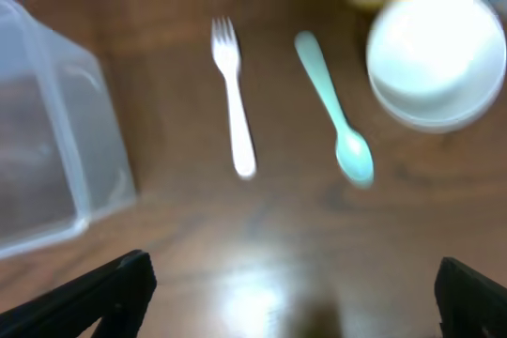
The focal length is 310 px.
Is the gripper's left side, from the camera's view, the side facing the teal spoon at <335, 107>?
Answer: No.
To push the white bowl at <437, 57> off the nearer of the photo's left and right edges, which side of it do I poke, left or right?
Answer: Left.
